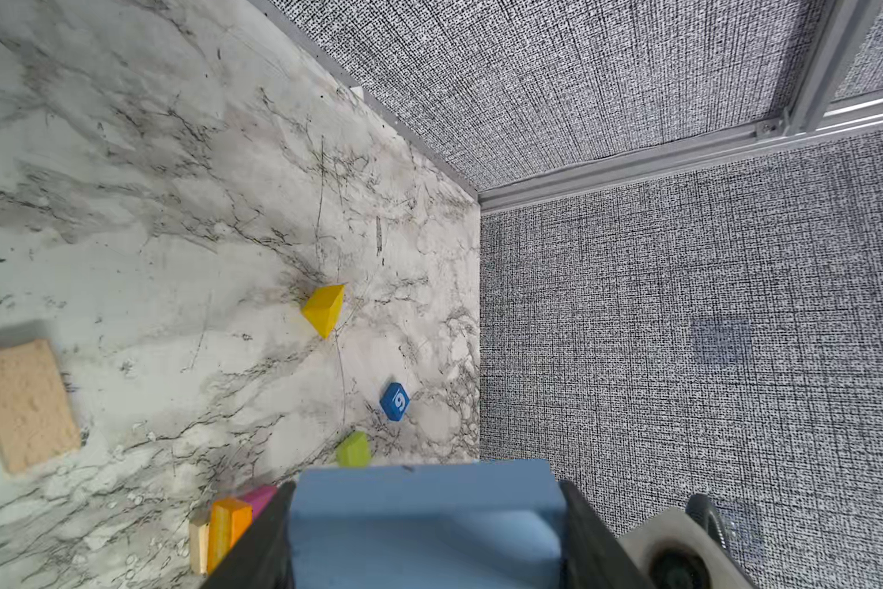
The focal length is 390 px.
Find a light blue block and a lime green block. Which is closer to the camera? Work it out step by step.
Light blue block: pixel (412, 541), depth ≈ 8.2 cm
Lime green block: pixel (354, 454), depth ≈ 39.0 cm
Compare the depths: 8.2 < 39.0
Answer: light blue block
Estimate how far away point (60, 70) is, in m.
0.23
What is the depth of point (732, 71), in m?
0.48
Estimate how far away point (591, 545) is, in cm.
7.4
